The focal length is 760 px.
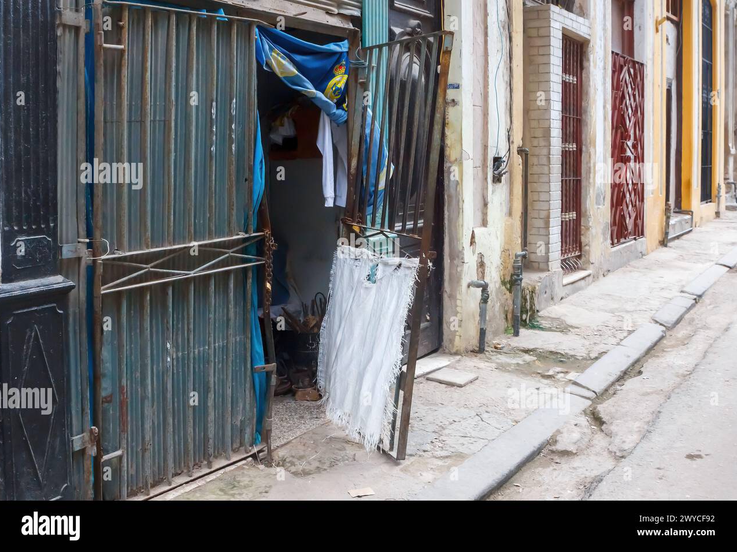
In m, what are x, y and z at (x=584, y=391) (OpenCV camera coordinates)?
(1.84, 0.99, 6.48)

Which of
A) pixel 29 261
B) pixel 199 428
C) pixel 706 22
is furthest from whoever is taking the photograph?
pixel 706 22

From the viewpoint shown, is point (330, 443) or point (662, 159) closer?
point (330, 443)

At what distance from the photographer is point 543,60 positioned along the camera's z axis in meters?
9.30

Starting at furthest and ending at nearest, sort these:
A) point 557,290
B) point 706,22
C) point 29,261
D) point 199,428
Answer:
1. point 706,22
2. point 557,290
3. point 199,428
4. point 29,261

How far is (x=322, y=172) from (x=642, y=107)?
29.0 feet

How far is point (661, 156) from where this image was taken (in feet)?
47.4

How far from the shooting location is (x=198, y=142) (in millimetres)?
4320

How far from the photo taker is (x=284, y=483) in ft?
14.9

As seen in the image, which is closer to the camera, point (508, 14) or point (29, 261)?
point (29, 261)

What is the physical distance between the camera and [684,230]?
52.9 ft

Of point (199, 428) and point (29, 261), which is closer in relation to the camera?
point (29, 261)

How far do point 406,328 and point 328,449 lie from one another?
1.88 meters

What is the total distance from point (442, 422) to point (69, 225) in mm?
3110

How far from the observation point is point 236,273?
4.68 m

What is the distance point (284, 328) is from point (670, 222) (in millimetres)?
11284

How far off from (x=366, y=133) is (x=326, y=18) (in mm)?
888

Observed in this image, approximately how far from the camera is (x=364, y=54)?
18.2ft

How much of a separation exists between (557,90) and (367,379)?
19.5 feet

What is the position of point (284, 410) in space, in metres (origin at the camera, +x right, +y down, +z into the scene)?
(-0.65, 1.04, 5.88)

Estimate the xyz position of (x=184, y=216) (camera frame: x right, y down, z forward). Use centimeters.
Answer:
(-104, -33, 430)

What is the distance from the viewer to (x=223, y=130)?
4468mm
